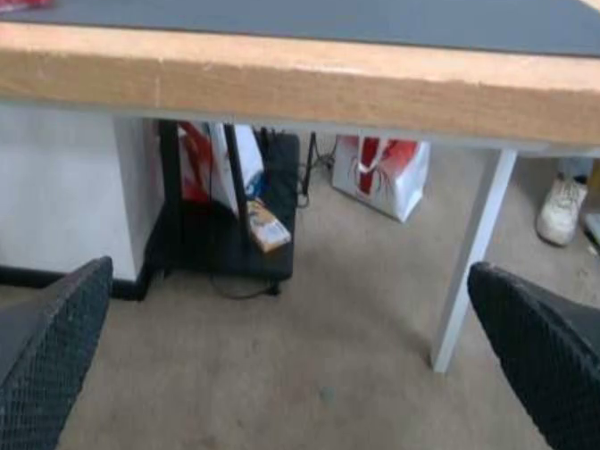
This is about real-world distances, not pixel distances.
A straight line from pixel (219,8) to pixel (475,160) would be 178.9 cm long.
Looking through the camera, pixel (120,134) is about 97.8 cm away.
Along the camera's viewing axis, pixel (475,160) is 188.3 cm out.
Comparing pixel (581,179) and pixel (219,8), the smaller distance from the camera belongs to pixel (219,8).
From the viewpoint of this photo, pixel (376,371) is 107.0 cm away.
The picture puts pixel (270,320) at a depth of 114.1 cm.
